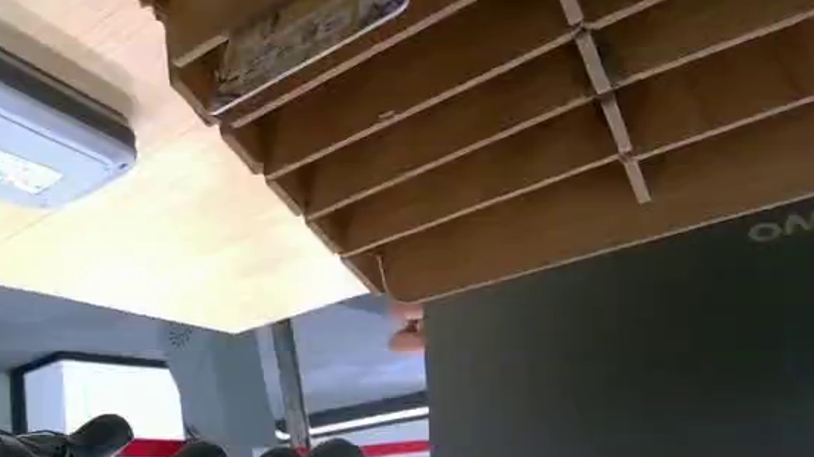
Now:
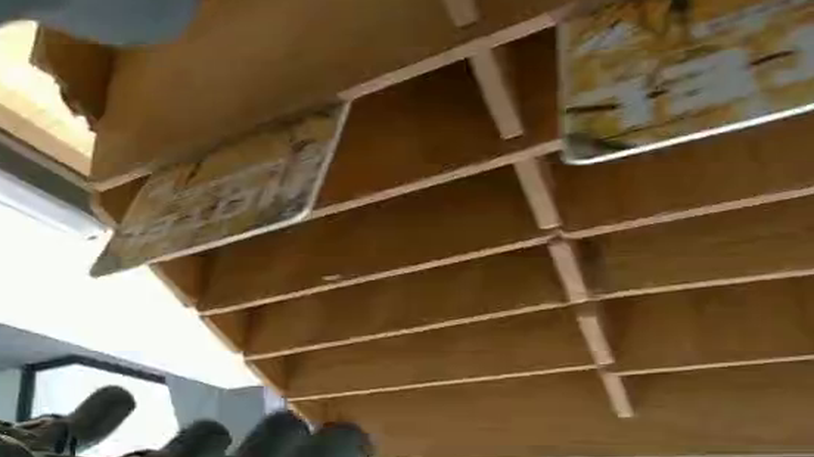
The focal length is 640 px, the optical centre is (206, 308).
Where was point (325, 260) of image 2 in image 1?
[380, 100]
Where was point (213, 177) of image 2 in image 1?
[298, 17]
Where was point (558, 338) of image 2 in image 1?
[580, 138]
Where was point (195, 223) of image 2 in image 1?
[301, 46]
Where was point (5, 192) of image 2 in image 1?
[46, 124]
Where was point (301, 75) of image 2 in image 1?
out of view
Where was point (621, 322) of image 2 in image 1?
[634, 108]
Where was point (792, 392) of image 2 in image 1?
[779, 147]
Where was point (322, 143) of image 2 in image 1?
out of view
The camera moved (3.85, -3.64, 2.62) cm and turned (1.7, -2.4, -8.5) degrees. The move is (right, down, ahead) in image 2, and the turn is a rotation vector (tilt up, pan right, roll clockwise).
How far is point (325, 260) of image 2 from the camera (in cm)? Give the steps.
Same point in image 1: (380, 100)
Lens distortion: small
Without the rotation = (380, 100) rotated by (-1.7, 2.4, 8.5) degrees = (435, 148)
Disparity in y = 148 - 260 = -112 px
Pixels from centre = 148 - 308 = -160 px
Depth = (focal length * move down - pixels from centre * move ahead) / disparity = (640 * (-3.64) - (-160) * 2.62) / (-112) = (-2329.6 - (-419.2)) / (-112) = -1910.4 / (-112) = 17.1 cm
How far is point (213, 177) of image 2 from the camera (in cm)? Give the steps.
Same point in image 1: (298, 17)
Lens distortion: small
Without the rotation = (298, 17) rotated by (-1.7, 2.4, 8.5) degrees = (365, 56)
Disparity in x = 365 - 213 = 152 px
Pixels from centre = 365 - 206 = 159 px
Depth = (focal length * move right - pixels from centre * move ahead) / disparity = (640 * 3.85 - 159 * 2.62) / 152 = (2464 - 416.58) / 152 = 2047.42 / 152 = 13.5 cm
